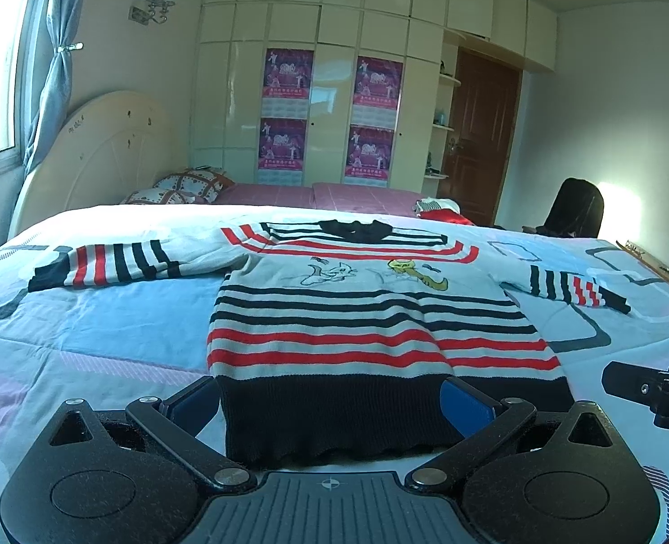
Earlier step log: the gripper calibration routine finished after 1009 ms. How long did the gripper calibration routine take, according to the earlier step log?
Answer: The gripper calibration routine took 1009 ms.
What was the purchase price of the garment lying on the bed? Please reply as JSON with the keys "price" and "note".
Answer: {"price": null, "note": "The purchase price cannot be determined from the photo."}
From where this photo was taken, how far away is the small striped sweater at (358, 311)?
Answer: 0.40 metres
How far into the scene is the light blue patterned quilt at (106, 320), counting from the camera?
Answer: 0.35 metres
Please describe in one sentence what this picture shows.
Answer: A striped sweater in white, black and red is spread out on a bed in a bedroom, with a dark gripper in the foreground and pale cabinets and a brown door in the background.
